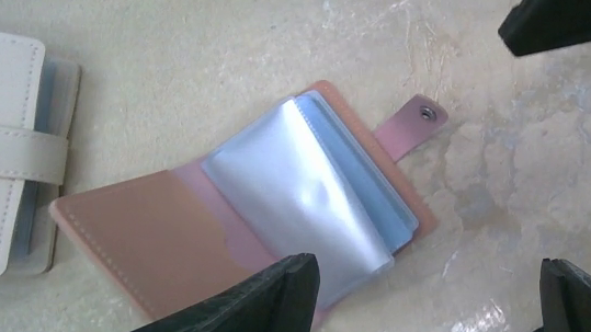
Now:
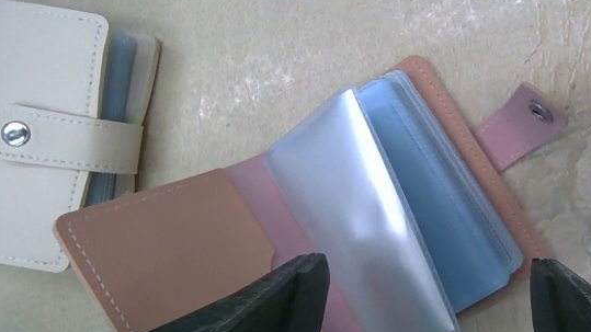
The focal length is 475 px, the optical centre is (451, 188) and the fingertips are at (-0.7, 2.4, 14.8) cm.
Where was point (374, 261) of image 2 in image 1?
[323, 232]
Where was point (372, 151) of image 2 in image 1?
[314, 146]
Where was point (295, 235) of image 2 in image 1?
[236, 221]
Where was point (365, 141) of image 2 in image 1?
[308, 139]
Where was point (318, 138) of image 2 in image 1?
[261, 142]
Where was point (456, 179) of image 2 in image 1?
[369, 169]
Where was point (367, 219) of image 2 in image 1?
[316, 203]
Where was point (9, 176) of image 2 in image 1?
out of view
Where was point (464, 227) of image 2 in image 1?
[379, 201]
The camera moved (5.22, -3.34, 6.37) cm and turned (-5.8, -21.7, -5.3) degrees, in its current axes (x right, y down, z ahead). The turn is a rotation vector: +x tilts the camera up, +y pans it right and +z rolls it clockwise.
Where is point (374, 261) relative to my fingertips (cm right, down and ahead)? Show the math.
Same point in image 1: (323, 232)
Lens distortion: small
Without the rotation = (323, 232) rotated by (5.8, 21.7, 5.3) degrees = (505, 179)
Parallax in x = 505 - 374 = 131 px
Pixels from centre = 505 - 451 = 54 px
Depth = (focal length · move right - pixels from centre · move ahead) / parallax = (475 · 5.22 - 54 · 6.37) / 131 = (2479.5 - 343.98) / 131 = 2135.52 / 131 = 16.3 cm
Right of the camera = (x - centre x) · depth / focal length = (374 - 451) · 16.3 / 475 = -2.6 cm
Down from the camera = (y - centre y) · depth / focal length = (261 - 188) · 16.3 / 475 = 2.5 cm
Offset = (right, down, depth) - fingertips = (-2.6, 2.5, 16.3) - (-0.7, 2.4, 14.8) = (-1.9, 0.1, 1.5) cm
Between the fingers? maybe
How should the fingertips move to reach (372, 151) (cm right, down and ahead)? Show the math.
Same point in image 1: (314, 146)
Lens distortion: small
Without the rotation = (314, 146) rotated by (5.8, 21.7, 5.3) degrees = (504, 95)
Parallax in x = 504 - 372 = 132 px
Pixels from centre = 504 - 451 = 53 px
Depth = (focal length · move right - pixels from centre · move ahead) / parallax = (475 · 5.22 - 53 · 6.37) / 132 = (2479.5 - 337.61) / 132 = 2141.89 / 132 = 16.2 cm
Right of the camera = (x - centre x) · depth / focal length = (372 - 451) · 16.2 / 475 = -2.7 cm
Down from the camera = (y - centre y) · depth / focal length = (151 - 188) · 16.2 / 475 = -1.3 cm
Offset = (right, down, depth) - fingertips = (-2.7, -1.3, 16.2) - (-0.7, 2.4, 14.8) = (-2.0, -3.7, 1.4) cm
Between the fingers? no
